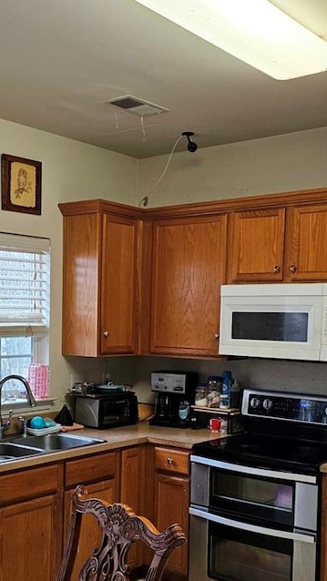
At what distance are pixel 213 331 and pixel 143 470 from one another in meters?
0.93

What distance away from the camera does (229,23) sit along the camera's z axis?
2480 millimetres

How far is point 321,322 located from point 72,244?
162cm

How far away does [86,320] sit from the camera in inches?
167

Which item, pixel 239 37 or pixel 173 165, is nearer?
pixel 239 37

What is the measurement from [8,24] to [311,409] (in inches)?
98.7

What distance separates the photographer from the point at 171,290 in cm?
443

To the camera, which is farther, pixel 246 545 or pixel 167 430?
pixel 167 430

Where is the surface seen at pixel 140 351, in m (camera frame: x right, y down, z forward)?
(-0.15, 0.39, 4.50)

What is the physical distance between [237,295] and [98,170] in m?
1.35

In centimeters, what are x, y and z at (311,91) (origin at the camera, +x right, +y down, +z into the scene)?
(71, -94, 349)

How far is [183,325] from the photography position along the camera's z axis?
4.36m

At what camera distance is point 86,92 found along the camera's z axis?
3.54m

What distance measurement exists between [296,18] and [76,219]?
196 centimetres

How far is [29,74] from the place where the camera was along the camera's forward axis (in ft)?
10.7

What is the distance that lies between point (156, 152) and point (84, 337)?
1.41 meters

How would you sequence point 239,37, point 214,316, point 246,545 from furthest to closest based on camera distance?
point 214,316 > point 246,545 > point 239,37

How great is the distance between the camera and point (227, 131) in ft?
13.9

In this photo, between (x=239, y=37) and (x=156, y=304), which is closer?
(x=239, y=37)

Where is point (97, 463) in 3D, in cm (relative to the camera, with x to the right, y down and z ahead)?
(-35, 94, 370)

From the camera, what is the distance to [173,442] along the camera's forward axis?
391 centimetres

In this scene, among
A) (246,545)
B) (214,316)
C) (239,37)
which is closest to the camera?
(239,37)

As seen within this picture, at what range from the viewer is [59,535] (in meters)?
3.48
